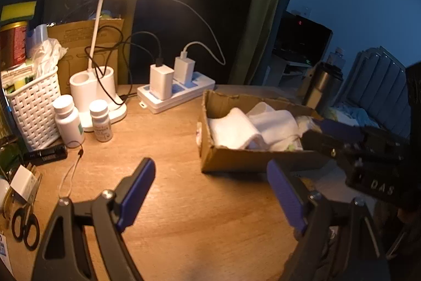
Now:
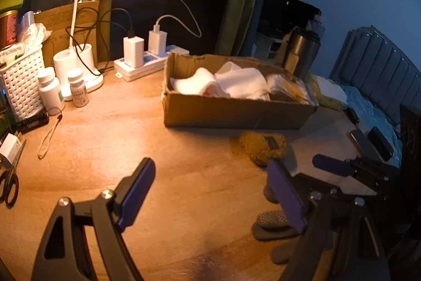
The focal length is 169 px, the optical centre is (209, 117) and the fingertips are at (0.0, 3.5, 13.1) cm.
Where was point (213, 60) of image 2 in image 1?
[247, 99]
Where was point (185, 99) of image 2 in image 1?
[231, 153]
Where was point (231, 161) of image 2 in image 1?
[266, 206]
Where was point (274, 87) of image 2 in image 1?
[306, 132]
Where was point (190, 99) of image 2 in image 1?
[235, 153]
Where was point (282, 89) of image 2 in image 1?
[313, 135]
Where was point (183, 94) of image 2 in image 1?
[230, 149]
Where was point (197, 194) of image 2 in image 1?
[239, 241]
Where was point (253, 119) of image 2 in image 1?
[287, 165]
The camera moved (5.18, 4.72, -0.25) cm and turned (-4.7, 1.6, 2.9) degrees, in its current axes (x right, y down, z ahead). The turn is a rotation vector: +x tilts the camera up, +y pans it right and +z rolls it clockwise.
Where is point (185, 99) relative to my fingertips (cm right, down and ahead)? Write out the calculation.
In image 1: (231, 153)
Lens distortion: small
Without the rotation = (231, 153) rotated by (4.7, -1.6, -2.9) degrees = (227, 138)
Shift in x = 227 − 185 = 42 px
Pixels from centre = 227 − 209 = 18 px
Depth = (focal length × move right − pixels from centre × move ahead) / shift = (169 × 5.18 − 18 × (-0.25)) / 42 = (875.42 − (-4.5)) / 42 = 879.92 / 42 = 21.0 cm
Right of the camera = (x − centre x) × depth / focal length = (185 − 209) × 21.0 / 169 = -3.0 cm
Down from the camera = (y − centre y) × depth / focal length = (99 − 117) × 21.0 / 169 = -2.2 cm
From the fingertips = (right, down, depth) − fingertips = (-3.0, -2.2, 21.0) − (0.0, 3.5, 13.1) = (-3.0, -5.7, 7.9) cm
Between the fingers? no
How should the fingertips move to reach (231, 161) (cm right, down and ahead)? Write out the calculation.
In image 1: (266, 206)
Lens distortion: too large to triangulate
Depth ≈ 22.1 cm
Right of the camera ≈ 3.0 cm
Down from the camera ≈ 6.0 cm
From the fingertips = (right, down, depth) − fingertips = (3.0, 6.0, 22.1) − (0.0, 3.5, 13.1) = (3.0, 2.5, 9.0) cm
Between the fingers? no
